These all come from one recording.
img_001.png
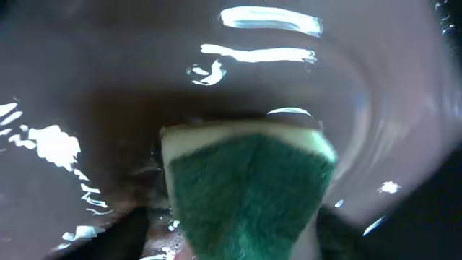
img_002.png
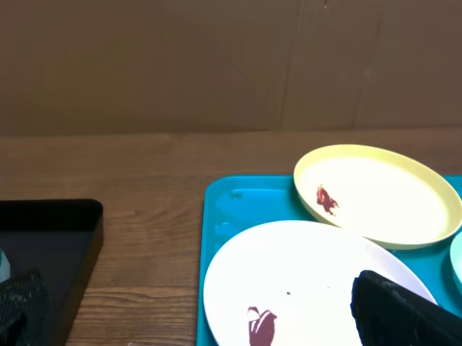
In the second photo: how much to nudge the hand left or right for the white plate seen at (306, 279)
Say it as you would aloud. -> Right ten centimetres.
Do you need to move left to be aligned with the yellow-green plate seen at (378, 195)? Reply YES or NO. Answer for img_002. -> NO.
